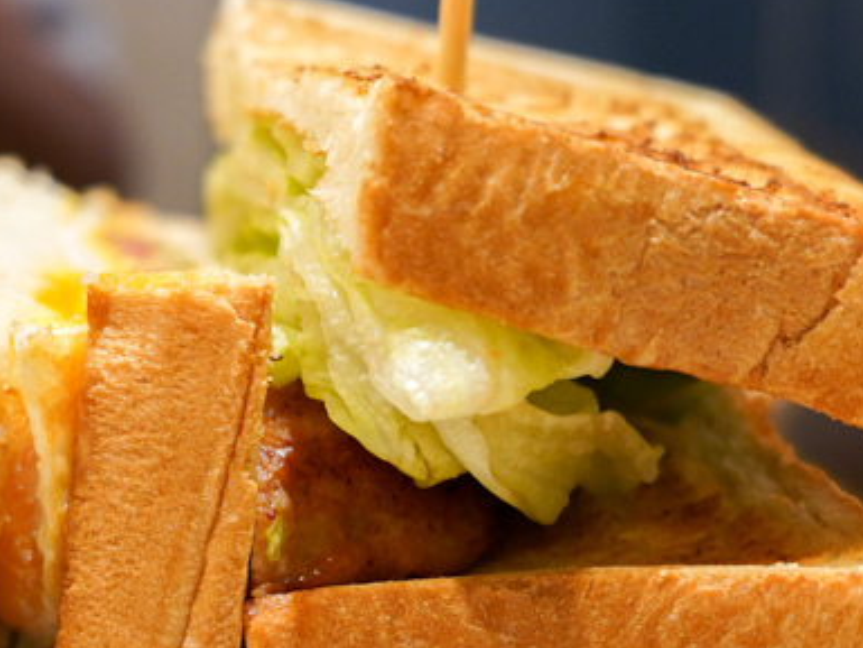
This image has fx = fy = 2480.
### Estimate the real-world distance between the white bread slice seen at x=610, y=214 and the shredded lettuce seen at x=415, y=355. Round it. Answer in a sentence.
Between the white bread slice seen at x=610, y=214 and the shredded lettuce seen at x=415, y=355, the distance is 3 centimetres.

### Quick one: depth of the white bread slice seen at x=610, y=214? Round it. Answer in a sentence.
From the viewpoint of this photo, the white bread slice seen at x=610, y=214 is 30 centimetres away.

